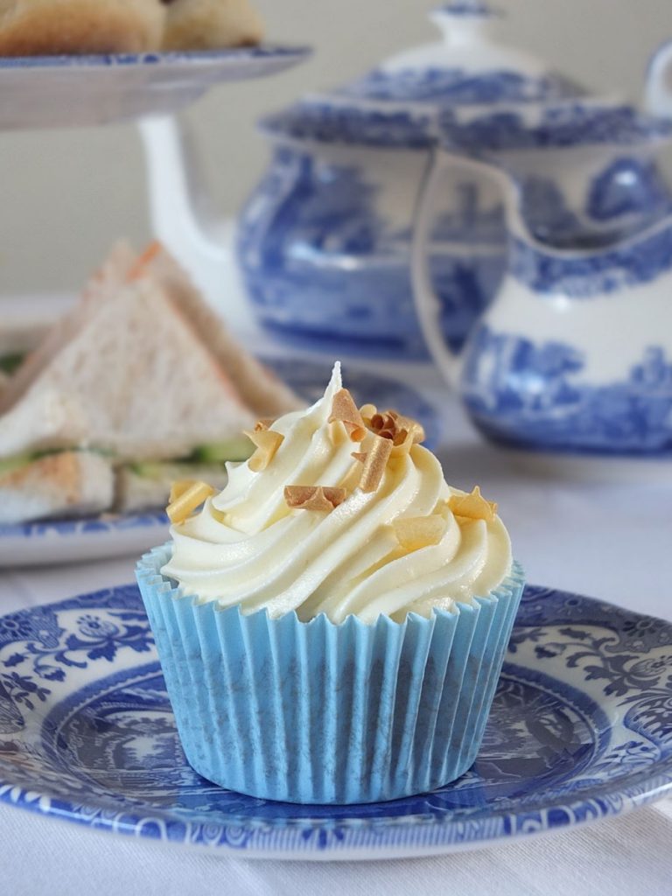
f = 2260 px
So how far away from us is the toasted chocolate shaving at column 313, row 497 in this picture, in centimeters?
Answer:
41.1 centimeters
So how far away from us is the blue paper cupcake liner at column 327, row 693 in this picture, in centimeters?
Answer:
40.5 centimeters
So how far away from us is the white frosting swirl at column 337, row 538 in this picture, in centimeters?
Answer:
40.9 centimeters
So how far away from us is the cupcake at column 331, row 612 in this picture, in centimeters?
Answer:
40.3 centimeters
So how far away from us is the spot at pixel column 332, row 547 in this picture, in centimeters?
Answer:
40.7 centimeters
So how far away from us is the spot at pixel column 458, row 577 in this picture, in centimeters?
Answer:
41.1 centimeters
